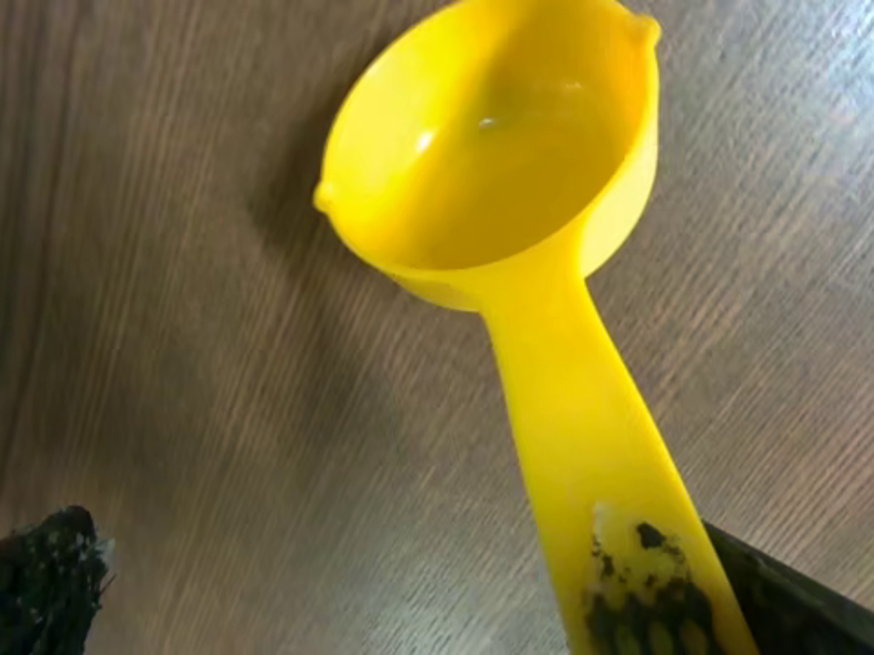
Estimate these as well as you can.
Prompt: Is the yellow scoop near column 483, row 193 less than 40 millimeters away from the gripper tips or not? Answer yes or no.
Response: no

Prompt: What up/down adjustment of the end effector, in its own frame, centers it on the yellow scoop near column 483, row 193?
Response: up: 41 millimeters

